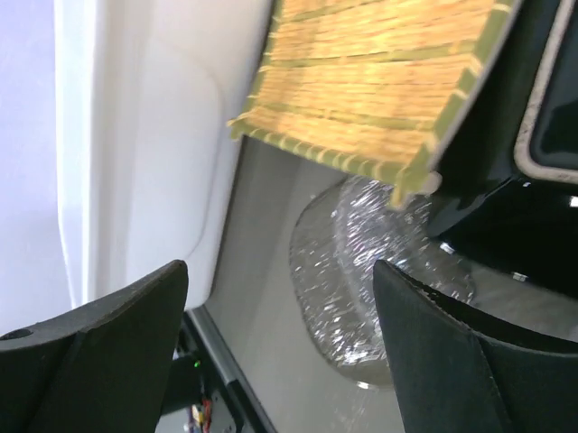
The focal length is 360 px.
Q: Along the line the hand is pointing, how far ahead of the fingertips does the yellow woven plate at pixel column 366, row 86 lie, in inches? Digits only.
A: 4.1
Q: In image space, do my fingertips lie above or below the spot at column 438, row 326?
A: above
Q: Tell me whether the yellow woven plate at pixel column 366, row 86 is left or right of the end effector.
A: right
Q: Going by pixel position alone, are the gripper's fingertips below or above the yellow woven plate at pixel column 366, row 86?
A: below
